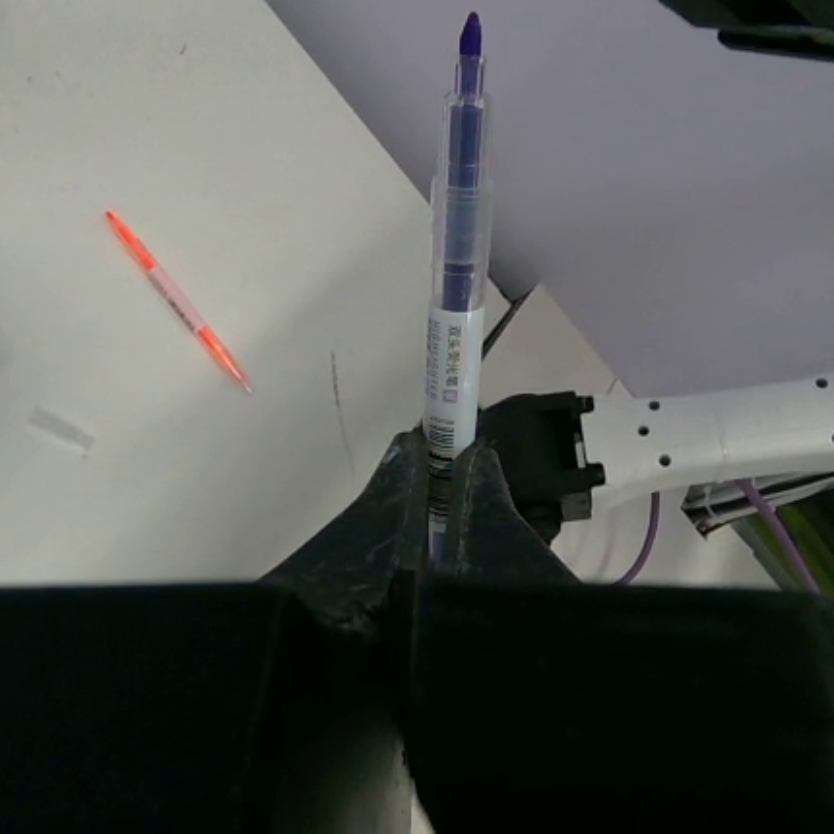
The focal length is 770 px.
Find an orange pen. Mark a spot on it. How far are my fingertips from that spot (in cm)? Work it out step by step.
Where the fingertips would meet: pixel (447, 460), depth ≈ 14.9 cm
Orange pen: pixel (158, 276), depth ≈ 48.5 cm
Forward = object depth - fingertip depth = 48.5 - 14.9 = 33.6 cm
Right of the fingertips ≈ -19.9 cm
Down from the fingertips ≈ -8.0 cm
Distance = √(forward² + right² + down²) = √(33.6² + (-19.9)² + (-8.0)²) = 39.9 cm
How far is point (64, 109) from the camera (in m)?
0.490
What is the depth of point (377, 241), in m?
0.647
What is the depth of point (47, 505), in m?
0.391
